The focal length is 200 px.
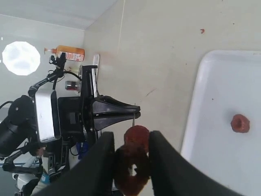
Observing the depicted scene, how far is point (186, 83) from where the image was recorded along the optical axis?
392 millimetres

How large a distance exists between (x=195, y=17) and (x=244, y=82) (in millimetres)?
177

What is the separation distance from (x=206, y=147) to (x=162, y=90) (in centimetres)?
18.2

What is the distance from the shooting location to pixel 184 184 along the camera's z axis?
6.6 centimetres

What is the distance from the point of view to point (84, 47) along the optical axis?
5.902ft

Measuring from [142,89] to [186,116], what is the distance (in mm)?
216

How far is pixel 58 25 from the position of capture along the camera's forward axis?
177.2cm

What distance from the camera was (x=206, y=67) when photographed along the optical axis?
34.1 centimetres

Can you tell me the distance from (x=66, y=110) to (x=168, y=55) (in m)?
0.29

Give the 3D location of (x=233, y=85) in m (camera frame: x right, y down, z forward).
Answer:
(0.148, -0.006, 0.289)

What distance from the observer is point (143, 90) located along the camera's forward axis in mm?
575

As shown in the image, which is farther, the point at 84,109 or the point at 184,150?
the point at 184,150

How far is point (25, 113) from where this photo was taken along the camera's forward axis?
322 millimetres

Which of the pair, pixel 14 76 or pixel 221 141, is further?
pixel 14 76

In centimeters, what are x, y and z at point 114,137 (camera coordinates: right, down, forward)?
(-5.8, 18.4, 77.4)

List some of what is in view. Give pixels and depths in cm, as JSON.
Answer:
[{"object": "wrinkled reddish-brown date", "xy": [130, 172], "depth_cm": 10.8}]

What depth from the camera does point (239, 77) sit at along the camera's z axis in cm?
28.1

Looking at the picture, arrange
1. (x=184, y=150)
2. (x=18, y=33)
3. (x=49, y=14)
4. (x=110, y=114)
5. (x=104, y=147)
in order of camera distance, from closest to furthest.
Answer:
(x=104, y=147), (x=110, y=114), (x=184, y=150), (x=49, y=14), (x=18, y=33)
